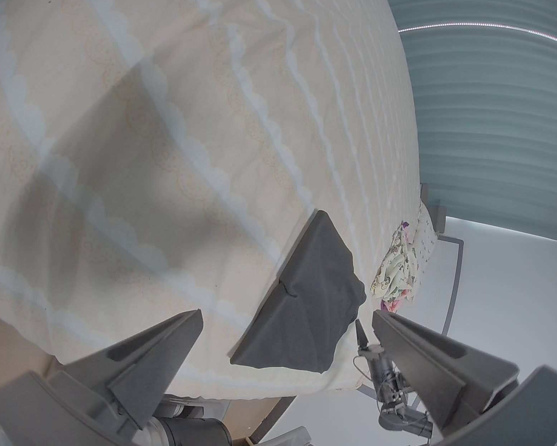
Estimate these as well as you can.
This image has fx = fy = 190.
> Is it the case that the point at column 437, row 243 lies farther from the camera than the point at column 206, row 213? Yes or no?
Yes.
> Is it the case that the point at column 237, row 170 lies farther from the camera than the point at column 152, row 80? Yes or no?
Yes.
> Is it the case that the point at column 420, row 285 lies farther from the camera than the point at column 332, row 174? Yes or no?
Yes.
> How far from the camera would you say the point at column 302, row 191 is (centimetres)?
21.4 centimetres.
> What's the distance between the point at column 237, row 170 and the point at column 437, row 243 (centimetres)?
~192.6 centimetres
> what's the real distance the point at column 206, row 213 to the point at column 152, row 80
In centimetres, please.
Approximately 10.2 centimetres.
> What's the as-the-crow-flies distance from the point at column 302, row 191 to the point at column 332, row 174 (centimetres)?
Looks like 7.2 centimetres.
